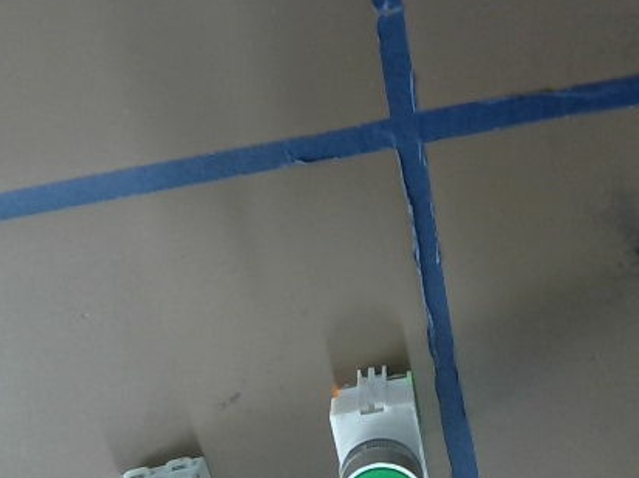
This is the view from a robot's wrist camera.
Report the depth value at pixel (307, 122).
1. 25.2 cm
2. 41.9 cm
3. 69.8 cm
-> 1.
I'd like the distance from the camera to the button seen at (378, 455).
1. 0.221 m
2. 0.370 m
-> 1.
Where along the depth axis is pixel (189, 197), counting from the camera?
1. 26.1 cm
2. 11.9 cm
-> 1.
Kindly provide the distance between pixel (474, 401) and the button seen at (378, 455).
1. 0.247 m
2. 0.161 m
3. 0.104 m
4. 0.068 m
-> 4.
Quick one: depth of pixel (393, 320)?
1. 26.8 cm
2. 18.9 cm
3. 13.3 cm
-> 1.
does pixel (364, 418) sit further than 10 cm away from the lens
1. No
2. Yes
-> 2.
